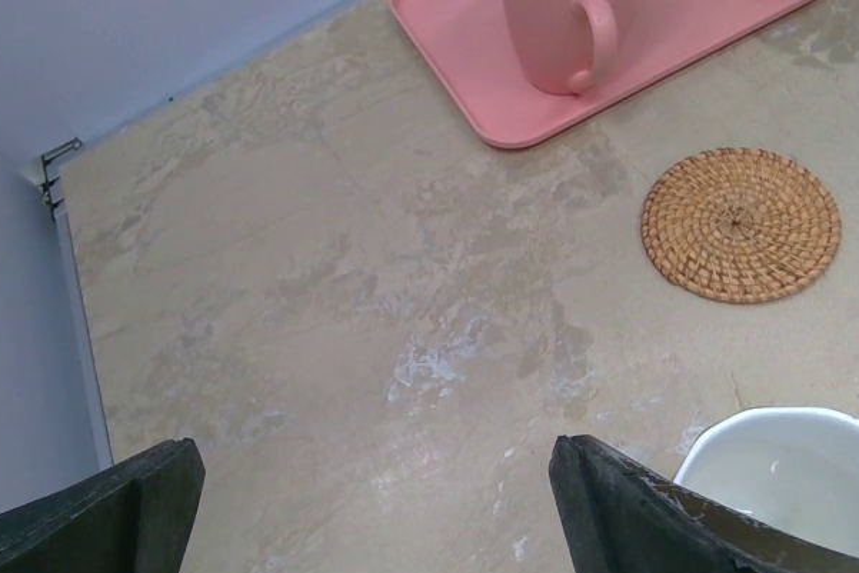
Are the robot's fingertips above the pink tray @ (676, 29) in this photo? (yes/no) No
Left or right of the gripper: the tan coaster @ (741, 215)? Right
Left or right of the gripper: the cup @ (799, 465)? Right
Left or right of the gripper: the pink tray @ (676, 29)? Right
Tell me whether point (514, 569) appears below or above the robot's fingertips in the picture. Below
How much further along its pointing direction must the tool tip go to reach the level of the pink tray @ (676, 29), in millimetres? 375 millimetres
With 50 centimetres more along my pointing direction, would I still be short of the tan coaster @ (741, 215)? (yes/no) No
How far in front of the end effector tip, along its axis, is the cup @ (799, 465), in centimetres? 3.5 centimetres
